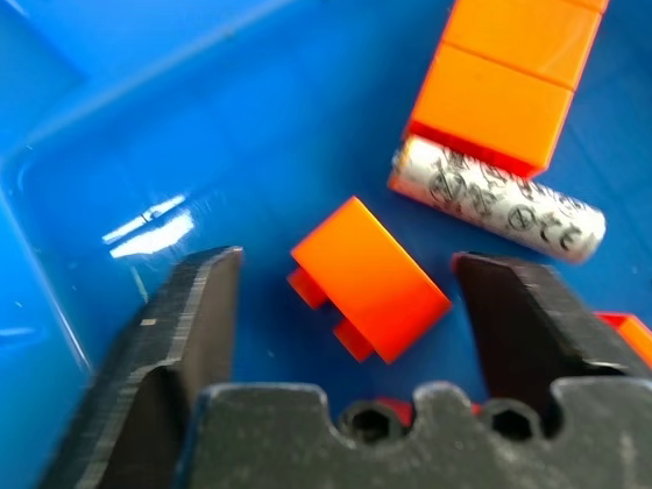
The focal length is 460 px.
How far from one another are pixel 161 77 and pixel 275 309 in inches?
2.68

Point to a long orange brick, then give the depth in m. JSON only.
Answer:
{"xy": [508, 76], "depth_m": 0.101}

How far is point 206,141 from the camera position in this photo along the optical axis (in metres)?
0.120

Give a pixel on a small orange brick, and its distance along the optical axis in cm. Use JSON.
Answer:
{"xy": [368, 280], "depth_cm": 9.8}

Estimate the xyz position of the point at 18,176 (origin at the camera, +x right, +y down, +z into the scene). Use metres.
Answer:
(-0.079, -0.018, 0.115)

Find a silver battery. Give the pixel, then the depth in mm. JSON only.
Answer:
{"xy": [503, 204], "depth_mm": 101}

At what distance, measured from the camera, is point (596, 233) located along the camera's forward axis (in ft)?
0.327

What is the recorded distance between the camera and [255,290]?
115 mm

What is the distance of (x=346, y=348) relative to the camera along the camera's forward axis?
111 millimetres

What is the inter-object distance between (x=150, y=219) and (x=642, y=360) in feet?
0.349

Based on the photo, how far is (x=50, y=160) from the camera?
0.385ft

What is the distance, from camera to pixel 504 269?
92 mm

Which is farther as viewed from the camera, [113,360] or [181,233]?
[181,233]

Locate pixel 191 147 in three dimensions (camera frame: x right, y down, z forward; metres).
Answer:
(-0.035, -0.025, 0.120)

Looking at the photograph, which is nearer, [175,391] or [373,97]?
[175,391]

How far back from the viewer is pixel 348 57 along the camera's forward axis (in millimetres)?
122

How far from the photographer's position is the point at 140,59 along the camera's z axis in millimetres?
120

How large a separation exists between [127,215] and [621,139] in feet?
0.420

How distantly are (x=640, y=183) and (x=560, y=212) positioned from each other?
0.034 m
